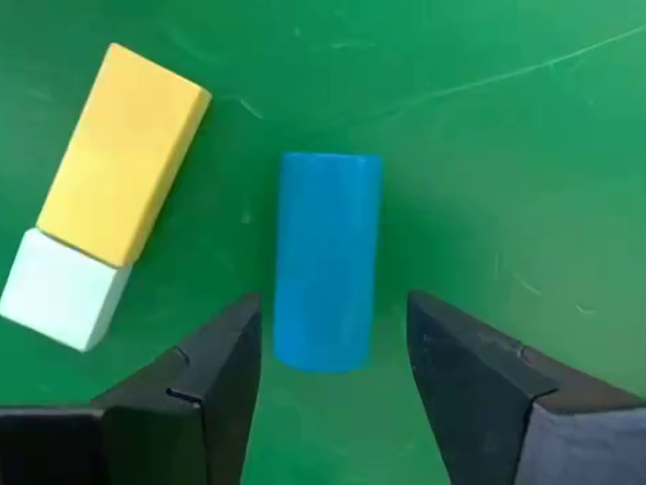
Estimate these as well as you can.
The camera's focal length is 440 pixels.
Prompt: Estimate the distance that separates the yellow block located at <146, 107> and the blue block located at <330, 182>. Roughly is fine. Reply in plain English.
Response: About 61 millimeters.

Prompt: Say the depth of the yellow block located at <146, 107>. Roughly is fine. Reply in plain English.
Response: Roughly 133 millimeters from the viewpoint.

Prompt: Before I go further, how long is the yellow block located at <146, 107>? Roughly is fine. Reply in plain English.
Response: That's around 61 millimeters.

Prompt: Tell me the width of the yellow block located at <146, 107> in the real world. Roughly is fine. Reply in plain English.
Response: 32 millimeters wide.

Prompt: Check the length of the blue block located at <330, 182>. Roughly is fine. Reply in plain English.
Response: Roughly 62 millimeters.

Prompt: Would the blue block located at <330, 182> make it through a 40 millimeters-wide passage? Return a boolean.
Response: True

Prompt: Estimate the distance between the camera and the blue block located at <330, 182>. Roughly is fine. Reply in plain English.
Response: Somewhere near 122 millimeters.

